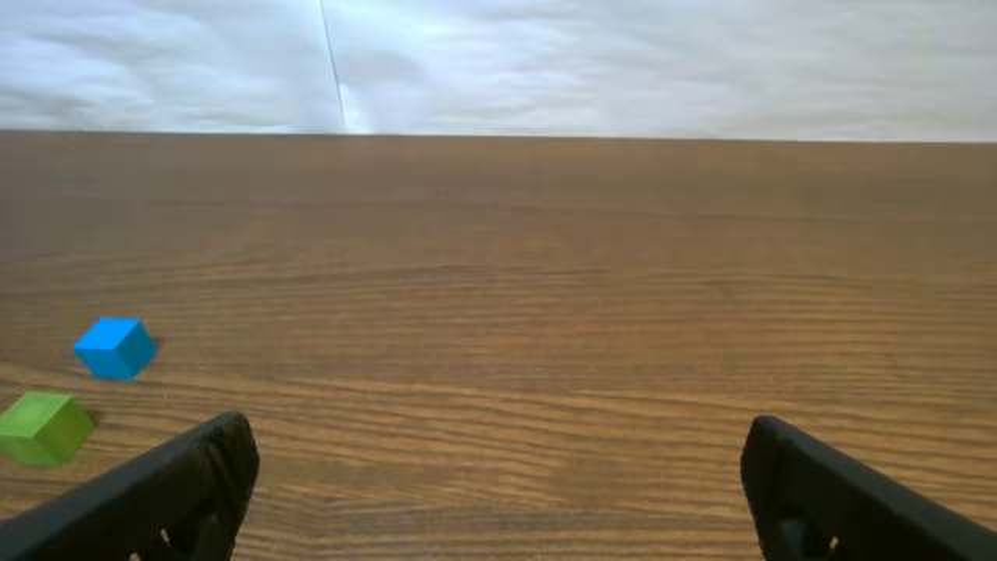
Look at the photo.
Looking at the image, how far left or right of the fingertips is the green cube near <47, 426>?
Left by 22.5 cm.
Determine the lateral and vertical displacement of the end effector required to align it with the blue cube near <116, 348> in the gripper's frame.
Left by 22.8 cm, then down by 10.0 cm.
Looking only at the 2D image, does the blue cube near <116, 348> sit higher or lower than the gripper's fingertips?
Higher.
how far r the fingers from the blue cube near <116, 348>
30.1 cm.
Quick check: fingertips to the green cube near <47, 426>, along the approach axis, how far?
11.1 cm.
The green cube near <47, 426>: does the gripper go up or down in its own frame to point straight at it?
Down.
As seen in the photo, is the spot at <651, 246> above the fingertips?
Yes.
